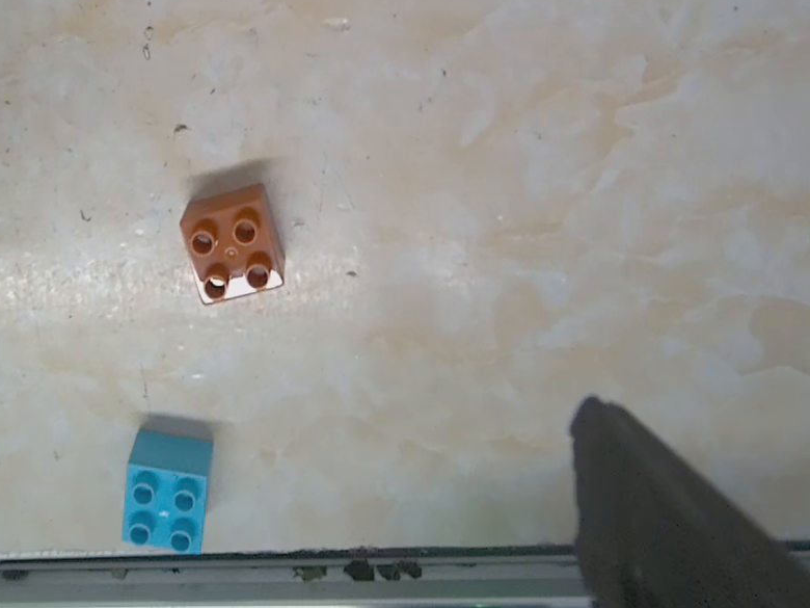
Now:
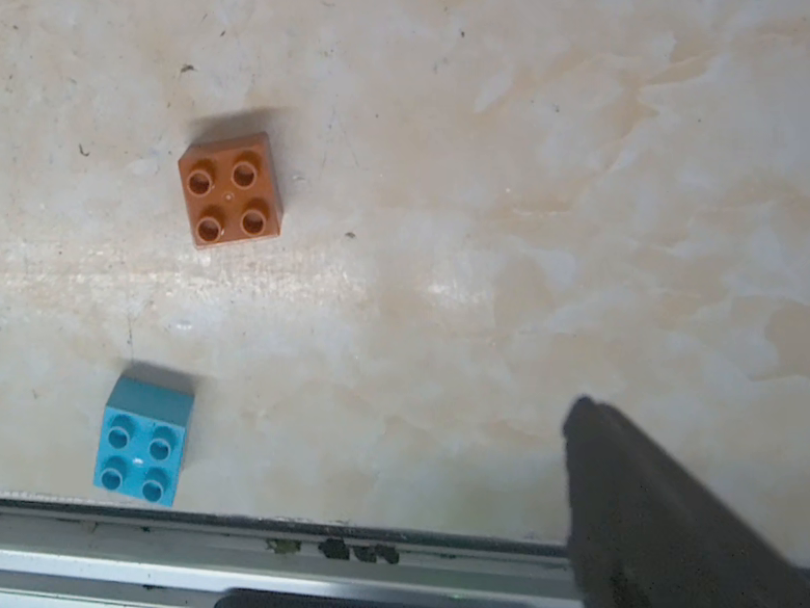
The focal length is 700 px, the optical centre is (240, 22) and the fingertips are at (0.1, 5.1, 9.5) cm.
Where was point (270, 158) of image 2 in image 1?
[268, 208]
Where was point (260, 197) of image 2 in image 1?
[262, 251]
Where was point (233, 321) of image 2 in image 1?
[245, 366]
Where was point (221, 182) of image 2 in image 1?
[222, 239]
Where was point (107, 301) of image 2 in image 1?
[120, 359]
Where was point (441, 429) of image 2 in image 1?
[453, 449]
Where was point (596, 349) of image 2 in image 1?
[593, 359]
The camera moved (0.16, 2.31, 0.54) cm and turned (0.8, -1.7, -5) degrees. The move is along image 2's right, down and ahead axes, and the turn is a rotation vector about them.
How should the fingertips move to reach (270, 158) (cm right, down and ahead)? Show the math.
Same point in image 1: (268, 208)
Lens distortion: small
With the camera's turn undone = (268, 208) rotated by (-0.8, 1.7, 5) degrees = (272, 221)
Parallax in y = 221 - 158 = 63 px
Pixels from centre = 221 - 22 = 199 px
Depth = (focal length × move down - pixels from centre × move ahead) / parallax = (700 × 2.31 - 199 × 0.54) / 63 = (1617 - 107.46) / 63 = 1509.54 / 63 = 24.0 cm
Right of the camera ≈ 1.0 cm
Down from the camera ≈ 4.3 cm
Offset = (right, down, depth) - fingertips = (1.0, 4.3, 24.0) - (0.1, 5.1, 9.5) = (0.9, -0.8, 14.5) cm
Is that point where the fingertips would close? no
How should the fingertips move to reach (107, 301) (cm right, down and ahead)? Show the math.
Same point in image 1: (120, 359)
Lens distortion: small, but non-square pixels can throw off triangulation
Depth ≈ 27.6 cm
Right of the camera ≈ -5.3 cm
Down from the camera ≈ 10.2 cm
Offset = (right, down, depth) - fingertips = (-5.3, 10.2, 27.6) - (0.1, 5.1, 9.5) = (-5.4, 5.1, 18.1) cm
Is that point where the fingertips would close? no
